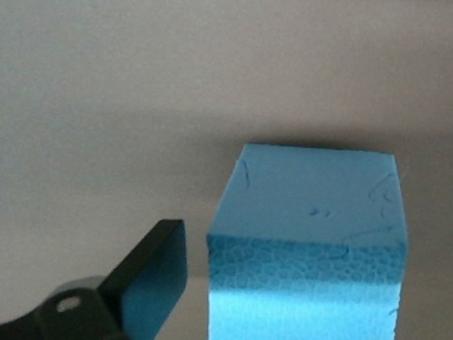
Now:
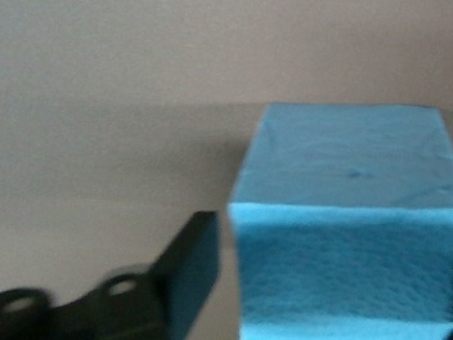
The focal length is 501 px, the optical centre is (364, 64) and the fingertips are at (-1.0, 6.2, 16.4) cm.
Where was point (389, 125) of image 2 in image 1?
[349, 168]
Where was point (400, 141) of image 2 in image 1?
[357, 183]
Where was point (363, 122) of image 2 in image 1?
[327, 165]
